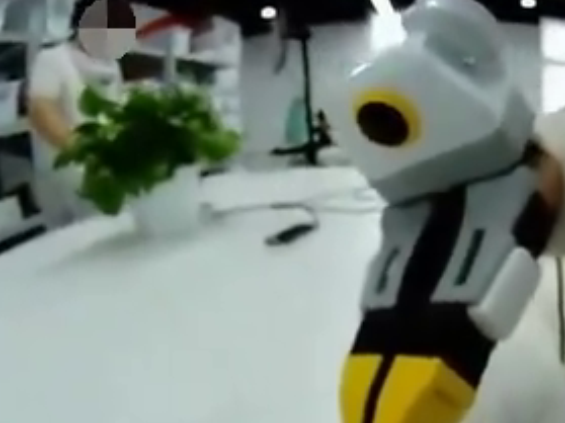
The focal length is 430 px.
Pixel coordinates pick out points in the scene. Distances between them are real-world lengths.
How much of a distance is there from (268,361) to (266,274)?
0.207 m

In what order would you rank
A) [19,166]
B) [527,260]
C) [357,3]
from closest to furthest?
[527,260] → [19,166] → [357,3]

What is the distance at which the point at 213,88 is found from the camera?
163.45 inches

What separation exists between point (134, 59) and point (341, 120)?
342.1cm

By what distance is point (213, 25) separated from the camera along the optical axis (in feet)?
13.496

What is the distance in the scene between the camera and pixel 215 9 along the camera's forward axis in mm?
4355

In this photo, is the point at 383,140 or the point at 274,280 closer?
the point at 383,140

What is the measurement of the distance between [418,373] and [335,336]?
219 mm

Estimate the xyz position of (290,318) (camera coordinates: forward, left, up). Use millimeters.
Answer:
(383, -7, -97)

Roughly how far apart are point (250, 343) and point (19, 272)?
63.9 centimetres

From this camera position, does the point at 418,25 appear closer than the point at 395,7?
Yes

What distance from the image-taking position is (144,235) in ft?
2.657

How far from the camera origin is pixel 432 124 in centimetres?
15.8

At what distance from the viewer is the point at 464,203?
0.174 metres

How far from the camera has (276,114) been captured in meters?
4.462

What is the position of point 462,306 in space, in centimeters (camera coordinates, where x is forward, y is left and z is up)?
(13.1, -6.0, -3.0)

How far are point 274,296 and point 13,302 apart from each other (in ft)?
1.374

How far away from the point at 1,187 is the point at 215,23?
2702 mm

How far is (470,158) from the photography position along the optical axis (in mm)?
160

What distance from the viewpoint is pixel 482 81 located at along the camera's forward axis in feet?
0.505

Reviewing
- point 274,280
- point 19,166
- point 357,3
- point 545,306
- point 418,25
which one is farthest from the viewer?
point 357,3

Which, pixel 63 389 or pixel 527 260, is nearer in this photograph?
pixel 527 260

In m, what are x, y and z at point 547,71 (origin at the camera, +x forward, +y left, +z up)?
(3.994, -2.780, 1.759)
